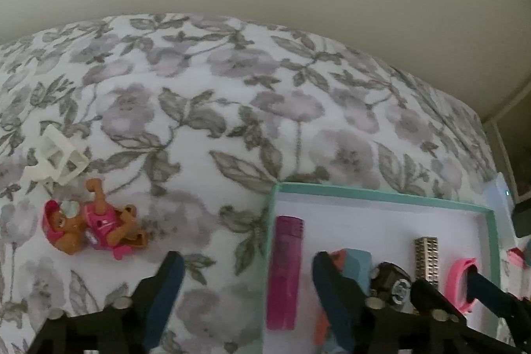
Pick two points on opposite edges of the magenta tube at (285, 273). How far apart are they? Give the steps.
True span ≈ 2.2 cm
Endpoints: (268, 272), (300, 275)
Span in the image = √((300 - 268)² + (275 - 272)²) = 32 px
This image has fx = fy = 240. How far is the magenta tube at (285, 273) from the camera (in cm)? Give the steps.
Depth = focal length · true span / span in the image = 240 · 2.2 / 32 = 16.5 cm
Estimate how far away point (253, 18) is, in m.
0.300
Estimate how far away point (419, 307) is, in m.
0.115
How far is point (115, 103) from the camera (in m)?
0.203
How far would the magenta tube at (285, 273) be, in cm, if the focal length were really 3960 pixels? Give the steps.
Depth = focal length · true span / span in the image = 3960 · 2.2 / 32 = 272.2 cm
